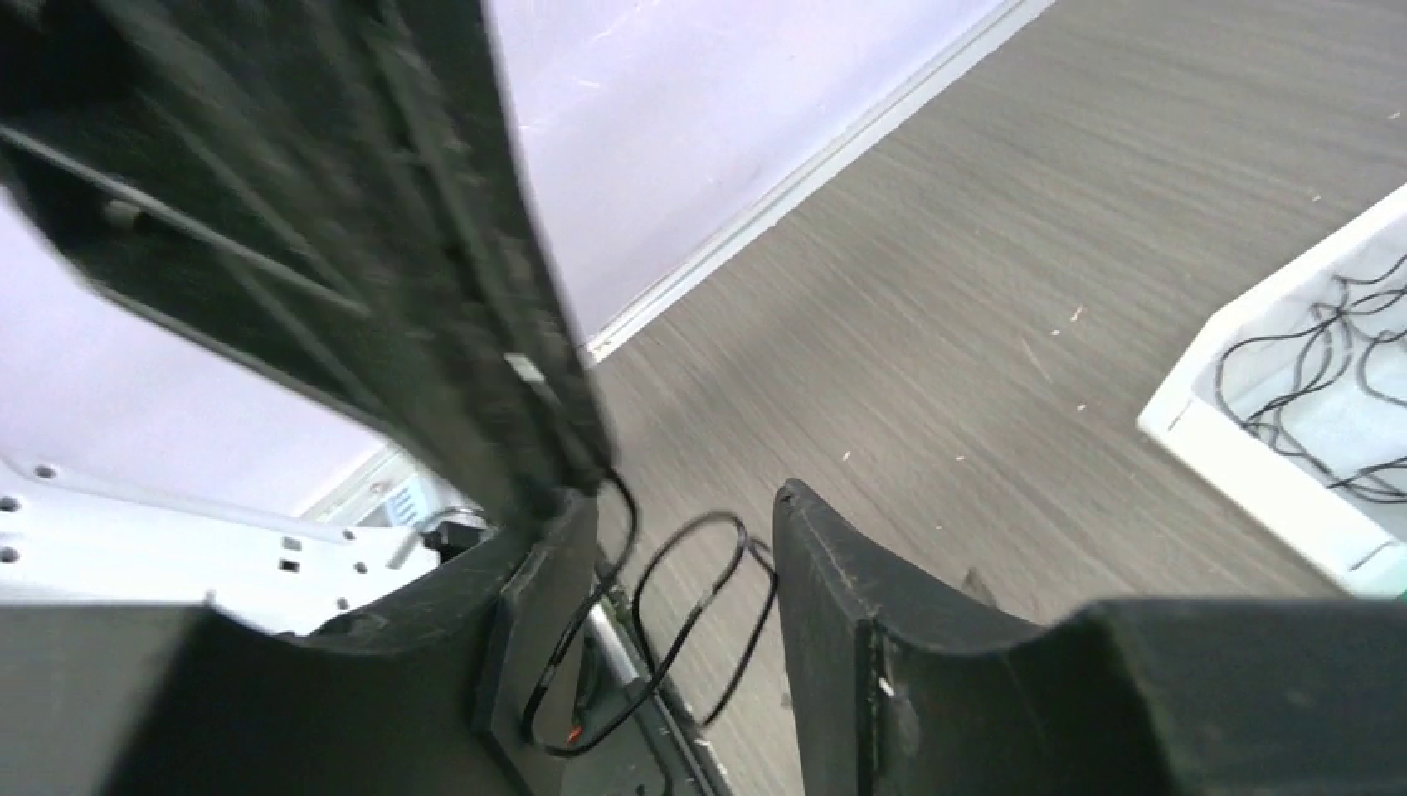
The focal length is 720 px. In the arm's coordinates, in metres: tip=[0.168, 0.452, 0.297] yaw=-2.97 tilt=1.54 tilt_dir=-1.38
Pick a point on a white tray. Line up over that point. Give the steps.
White tray: pixel (1346, 531)
Where the gripper would land: (925, 763)
Offset right in the image ≈ 0.191 m
Offset up in the image ≈ 0.062 m
Image right, in the arm's axes = (cos(yaw), sin(yaw)) = (cos(-2.97), sin(-2.97)) = (-0.985, -0.171)
Image up, in the arm's axes = (-sin(yaw), cos(yaw)) = (0.171, -0.985)
Move = offset right × image right + offset up × image up = 0.191 × (-0.985, -0.171) + 0.062 × (0.171, -0.985) = (-0.178, -0.094) m
Target = tip + move = (0.168, 0.452) + (-0.178, -0.094) = (-0.010, 0.358) m
Distance to move = √((-0.178)² + (-0.094)²) = 0.201 m
Lined up before moving (within 0.02 m)? 0.201 ≥ 0.02, so no
